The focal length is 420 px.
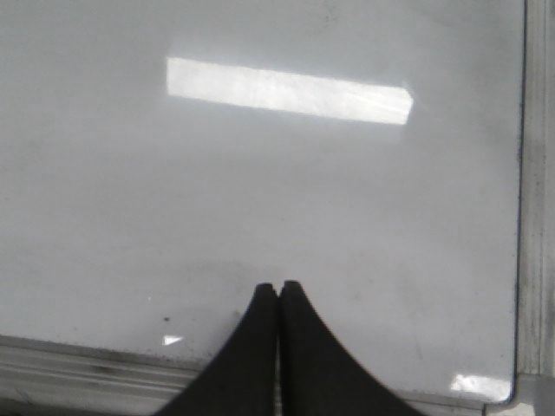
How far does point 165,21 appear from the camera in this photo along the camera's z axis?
0.529 feet

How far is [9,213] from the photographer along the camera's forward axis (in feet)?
0.469

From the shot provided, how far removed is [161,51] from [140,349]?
10.7cm

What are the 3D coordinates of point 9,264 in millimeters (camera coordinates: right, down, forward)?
(-88, 21, 139)

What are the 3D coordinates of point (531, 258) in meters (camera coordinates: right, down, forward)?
(0.094, 0.022, 0.160)

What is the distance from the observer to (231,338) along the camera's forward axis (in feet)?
0.280

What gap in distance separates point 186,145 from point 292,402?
0.106 m

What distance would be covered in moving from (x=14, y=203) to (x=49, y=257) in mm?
22

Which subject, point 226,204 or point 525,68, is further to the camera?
point 525,68

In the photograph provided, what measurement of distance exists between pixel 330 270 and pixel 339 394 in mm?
87

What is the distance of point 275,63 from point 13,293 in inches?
4.77

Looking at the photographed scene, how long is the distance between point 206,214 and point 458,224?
95 mm

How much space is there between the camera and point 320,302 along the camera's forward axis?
15.1 cm

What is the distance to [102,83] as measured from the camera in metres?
0.157

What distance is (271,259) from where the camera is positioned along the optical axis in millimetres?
152

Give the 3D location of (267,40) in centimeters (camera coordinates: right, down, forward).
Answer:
(-0.5, -6.2, 16.5)

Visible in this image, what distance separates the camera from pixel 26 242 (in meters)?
0.141

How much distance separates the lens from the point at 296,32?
0.548 feet

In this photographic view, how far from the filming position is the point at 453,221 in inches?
6.38

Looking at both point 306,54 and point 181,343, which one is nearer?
point 181,343
